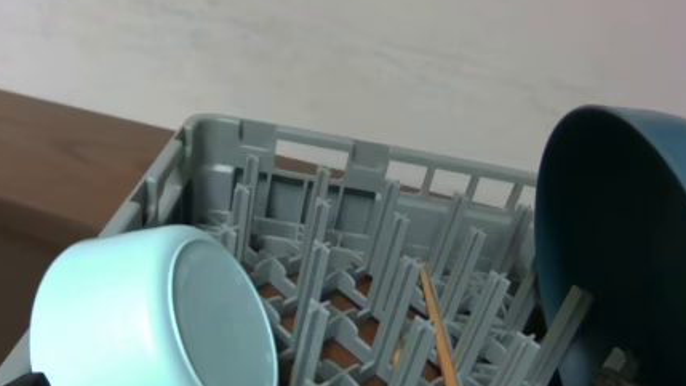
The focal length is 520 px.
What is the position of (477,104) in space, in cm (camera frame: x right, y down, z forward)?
(14.7, -9.6, 58.5)

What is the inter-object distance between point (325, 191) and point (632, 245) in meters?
0.228

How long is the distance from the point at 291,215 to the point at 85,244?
256 mm

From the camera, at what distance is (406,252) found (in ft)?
1.504

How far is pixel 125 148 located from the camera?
0.565m

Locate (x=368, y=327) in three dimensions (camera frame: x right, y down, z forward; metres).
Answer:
(0.018, 0.097, 0.369)

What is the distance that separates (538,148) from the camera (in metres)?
0.597

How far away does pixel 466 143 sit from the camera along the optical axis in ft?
1.981

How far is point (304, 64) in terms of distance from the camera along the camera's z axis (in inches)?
23.15

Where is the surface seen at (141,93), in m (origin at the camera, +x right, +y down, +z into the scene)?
(-0.243, -0.119, 0.621)

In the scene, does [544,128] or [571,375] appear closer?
[571,375]

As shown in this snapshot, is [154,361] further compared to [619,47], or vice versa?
[619,47]

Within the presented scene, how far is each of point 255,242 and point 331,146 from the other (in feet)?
0.336

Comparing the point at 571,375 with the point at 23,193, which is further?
the point at 23,193

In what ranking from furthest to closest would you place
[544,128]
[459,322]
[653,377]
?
1. [544,128]
2. [459,322]
3. [653,377]

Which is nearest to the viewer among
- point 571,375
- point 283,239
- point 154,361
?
point 154,361

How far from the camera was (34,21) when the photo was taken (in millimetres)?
599

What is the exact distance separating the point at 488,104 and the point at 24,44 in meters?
0.548

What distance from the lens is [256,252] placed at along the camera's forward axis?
1.402ft

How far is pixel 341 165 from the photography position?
445mm

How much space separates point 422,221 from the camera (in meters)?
0.460

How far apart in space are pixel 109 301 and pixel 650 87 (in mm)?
574

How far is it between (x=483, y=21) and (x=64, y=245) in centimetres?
44.9
